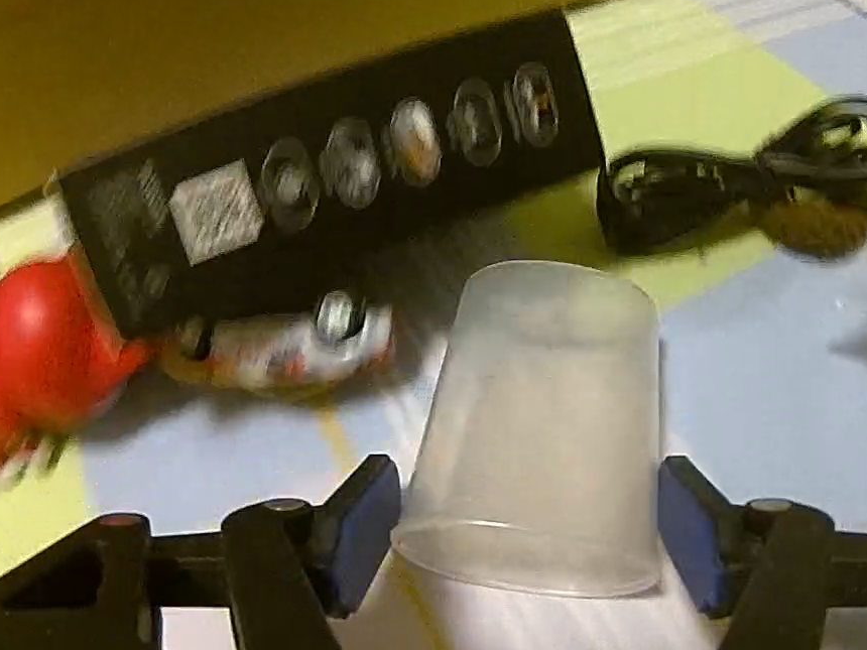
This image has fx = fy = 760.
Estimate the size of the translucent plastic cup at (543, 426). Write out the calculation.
Actual size ~ 7.3 cm
Edges: (521, 590), (566, 264)
Size in the image = sqrt((566 - 521)**2 + (590 - 264)**2) = 329 px
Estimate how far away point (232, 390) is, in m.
0.190
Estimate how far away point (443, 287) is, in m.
0.213
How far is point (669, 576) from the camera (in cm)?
15.9
